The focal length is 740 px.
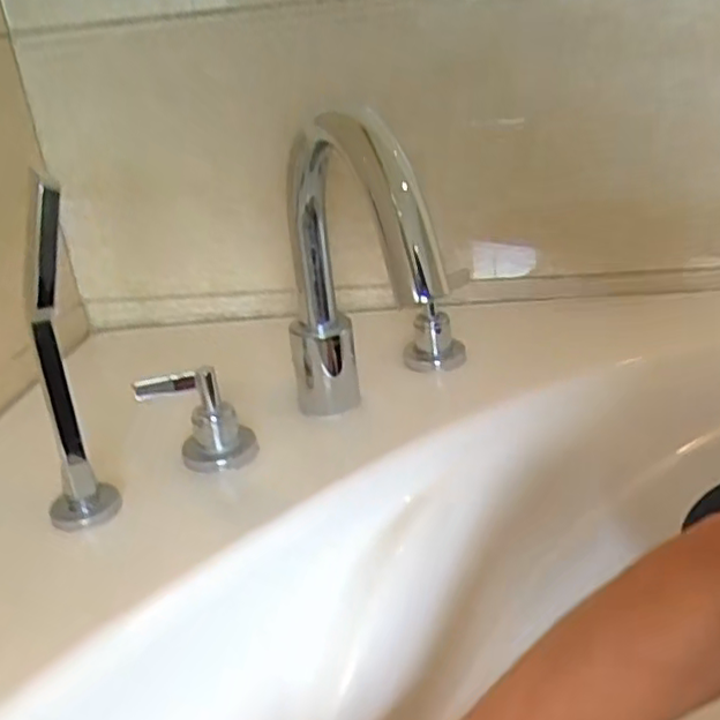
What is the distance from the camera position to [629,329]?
84.0 centimetres

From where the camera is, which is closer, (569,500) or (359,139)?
(359,139)

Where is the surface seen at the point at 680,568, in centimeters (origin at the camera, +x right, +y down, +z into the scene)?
(16.1, 10.4, 37.1)

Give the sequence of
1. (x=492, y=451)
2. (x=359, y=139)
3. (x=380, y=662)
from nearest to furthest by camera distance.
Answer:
(x=359, y=139)
(x=380, y=662)
(x=492, y=451)

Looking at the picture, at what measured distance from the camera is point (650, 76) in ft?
2.305

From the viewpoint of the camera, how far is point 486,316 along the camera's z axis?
84.2cm

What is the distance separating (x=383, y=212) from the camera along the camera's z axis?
425 mm

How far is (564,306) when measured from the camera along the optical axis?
0.824 meters

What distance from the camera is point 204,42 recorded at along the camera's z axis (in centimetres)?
78.6

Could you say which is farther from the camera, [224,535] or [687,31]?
[687,31]

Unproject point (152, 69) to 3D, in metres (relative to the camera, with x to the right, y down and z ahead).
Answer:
(-0.226, -0.317, 0.807)

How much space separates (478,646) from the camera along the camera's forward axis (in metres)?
0.601

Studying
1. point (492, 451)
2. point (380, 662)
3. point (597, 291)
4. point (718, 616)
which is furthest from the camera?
point (597, 291)

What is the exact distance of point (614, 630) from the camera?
1.261 feet

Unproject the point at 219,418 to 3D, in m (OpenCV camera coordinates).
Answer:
(-0.109, 0.045, 0.573)

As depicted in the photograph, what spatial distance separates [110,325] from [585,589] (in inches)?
24.10

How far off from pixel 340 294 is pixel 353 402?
0.230 metres

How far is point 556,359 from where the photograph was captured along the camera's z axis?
2.871 ft

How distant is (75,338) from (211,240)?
21.8 centimetres

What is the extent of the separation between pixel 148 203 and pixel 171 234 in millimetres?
43

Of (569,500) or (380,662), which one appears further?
(569,500)

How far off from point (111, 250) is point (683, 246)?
660 mm

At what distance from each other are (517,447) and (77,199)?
0.539 m
